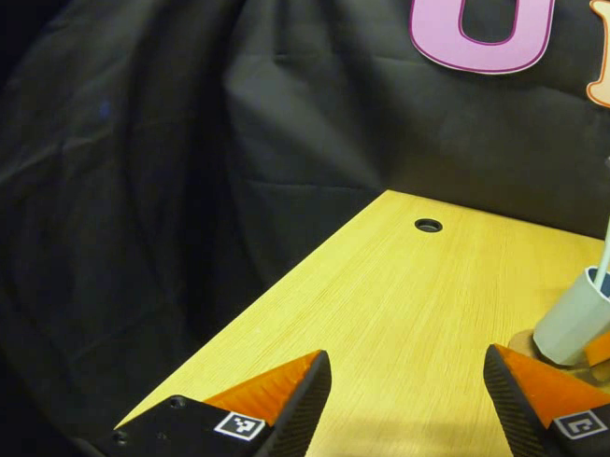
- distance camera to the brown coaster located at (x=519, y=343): 241 mm
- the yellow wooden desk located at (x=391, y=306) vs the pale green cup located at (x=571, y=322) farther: the yellow wooden desk
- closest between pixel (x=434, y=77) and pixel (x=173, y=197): pixel (x=434, y=77)
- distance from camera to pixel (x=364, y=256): 422 mm
